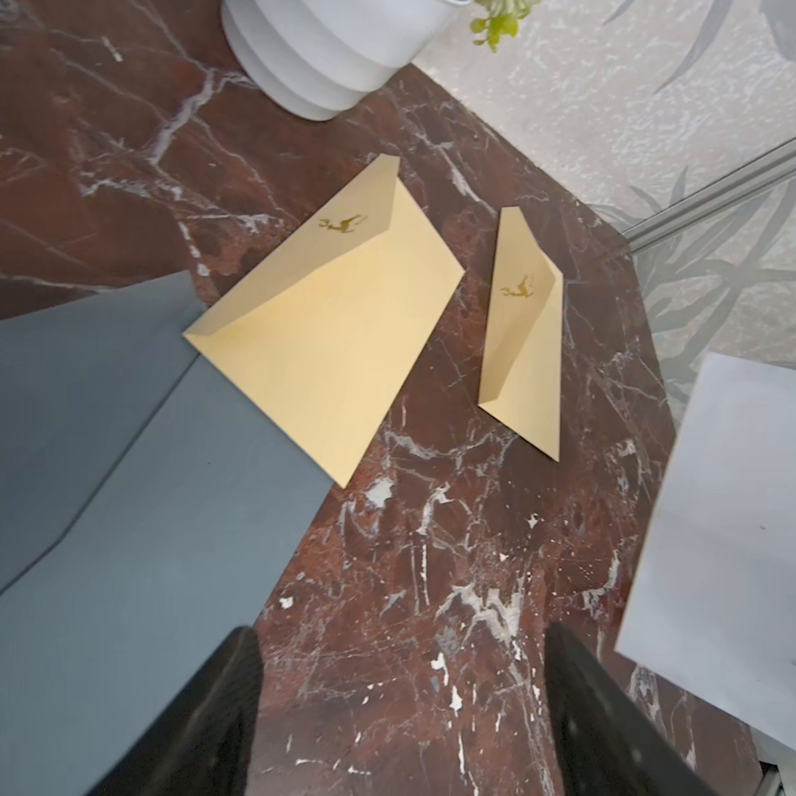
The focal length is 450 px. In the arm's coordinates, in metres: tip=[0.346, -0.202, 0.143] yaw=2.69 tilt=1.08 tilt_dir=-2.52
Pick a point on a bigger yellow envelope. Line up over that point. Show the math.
Bigger yellow envelope: pixel (336, 343)
Going straight down, the gripper lands at: (194, 628)
Error right in the image ≈ 0.056 m
Error up in the image ≈ 0.144 m
Image right, in the arm's axes = (cos(yaw), sin(yaw)) = (cos(2.69), sin(2.69)) = (-0.900, 0.436)
Image up, in the arm's axes = (-sin(yaw), cos(yaw)) = (-0.436, -0.900)
Move = error right * image right + error up * image up = 0.056 * (-0.900, 0.436) + 0.144 * (-0.436, -0.900) = (-0.113, -0.105) m
Target = tip + move = (0.346, -0.202) + (-0.113, -0.105) = (0.233, -0.307) m
Distance to move = sqrt((-0.113)^2 + (-0.105)^2) = 0.154 m
Lined up before moving (within 0.02 m)? 0.154 >= 0.02, so no
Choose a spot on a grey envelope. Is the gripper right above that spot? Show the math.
Grey envelope: pixel (12, 518)
Going straight down, the gripper lands at: (194, 628)
Error right in the image ≈ -0.068 m
Error up in the image ≈ 0.034 m
Image right, in the arm's axes = (cos(yaw), sin(yaw)) = (cos(2.69), sin(2.69)) = (-0.900, 0.436)
Image up, in the arm's axes = (-sin(yaw), cos(yaw)) = (-0.436, -0.900)
Move = error right * image right + error up * image up = -0.068 * (-0.900, 0.436) + 0.034 * (-0.436, -0.900) = (0.046, -0.060) m
Target = tip + move = (0.346, -0.202) + (0.046, -0.060) = (0.392, -0.262) m
Distance to move = sqrt(0.046^2 + (-0.060)^2) = 0.076 m
Lined up (within 0.02 m)? 0.076 >= 0.02, so no
